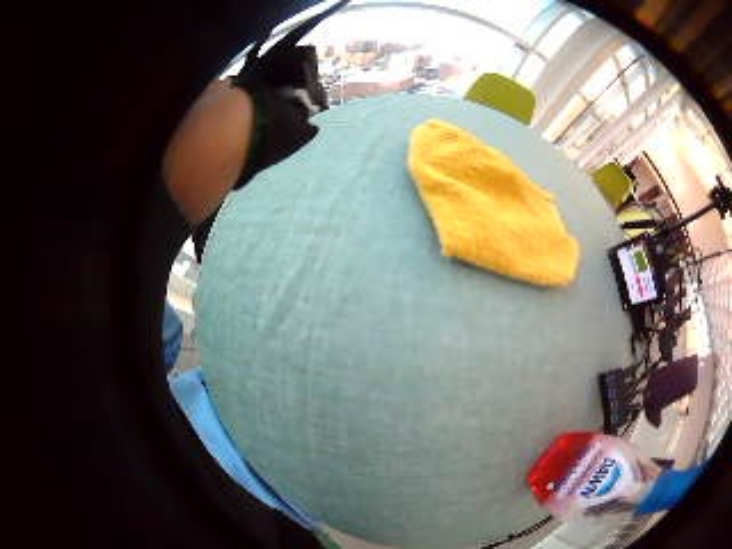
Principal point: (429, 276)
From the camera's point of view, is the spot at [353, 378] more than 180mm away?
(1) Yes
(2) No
2
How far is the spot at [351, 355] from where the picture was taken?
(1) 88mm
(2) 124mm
2
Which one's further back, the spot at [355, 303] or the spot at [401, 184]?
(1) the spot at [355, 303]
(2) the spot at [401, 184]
2
